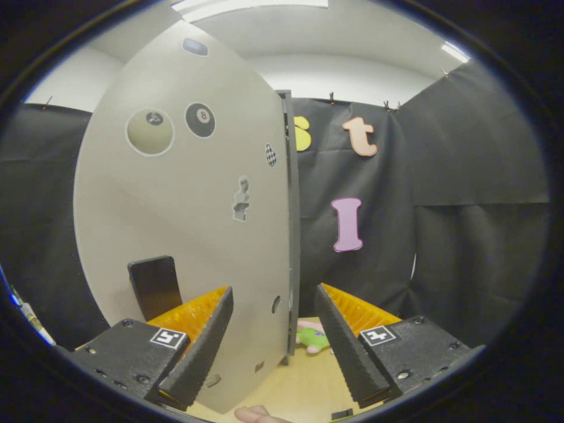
1. How far back from the lens is point (369, 294)? Reply in plain English.
93.0 cm or so.
2. What's the camera depth reading for point (360, 283)? Reply in plain English.
I'd estimate 93.7 cm.
3. Length of the straight line joining point (334, 272) and point (373, 165)? Reply in plain English.
Best guess: 70.0 cm.
4. Need depth of point (282, 79) from the camera. Reply in plain English.
Somewhere near 103.1 cm.
